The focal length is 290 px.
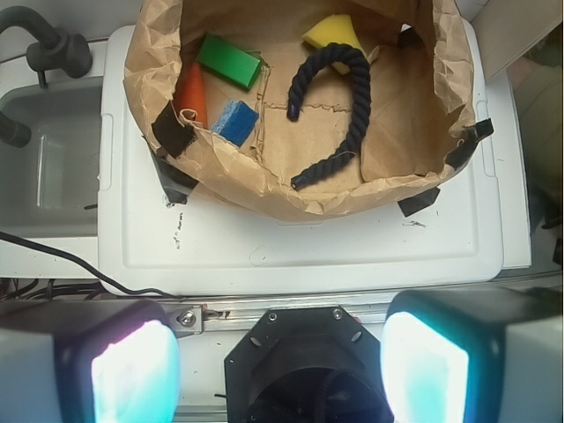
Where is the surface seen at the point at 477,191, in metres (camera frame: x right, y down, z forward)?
(0.217, -0.025, 0.290)

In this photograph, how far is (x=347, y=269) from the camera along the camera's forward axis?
0.947ft

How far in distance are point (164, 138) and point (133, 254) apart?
6.49 inches

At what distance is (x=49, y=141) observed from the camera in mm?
330

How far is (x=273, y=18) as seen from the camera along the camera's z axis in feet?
0.940

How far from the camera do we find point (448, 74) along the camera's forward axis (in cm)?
19.3

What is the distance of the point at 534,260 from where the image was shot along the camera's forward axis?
11.62 inches

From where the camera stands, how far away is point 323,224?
0.964ft

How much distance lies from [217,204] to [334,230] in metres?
0.122

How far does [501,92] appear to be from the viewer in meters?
0.298

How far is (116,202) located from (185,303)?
0.421 feet

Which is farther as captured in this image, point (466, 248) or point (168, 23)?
point (466, 248)

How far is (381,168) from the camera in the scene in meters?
0.288

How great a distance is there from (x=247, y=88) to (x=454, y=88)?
0.614 ft

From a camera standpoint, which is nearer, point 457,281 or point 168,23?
point 168,23

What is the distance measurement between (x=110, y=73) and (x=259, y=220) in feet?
0.777

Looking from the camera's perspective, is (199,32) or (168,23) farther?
(199,32)

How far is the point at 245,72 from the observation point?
288 mm

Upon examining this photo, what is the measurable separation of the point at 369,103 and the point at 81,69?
1.059ft

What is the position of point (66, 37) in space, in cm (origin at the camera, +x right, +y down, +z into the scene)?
(-22.1, -19.5, 29.2)

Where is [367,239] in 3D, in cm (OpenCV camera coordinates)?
(10.0, 2.3, 29.1)
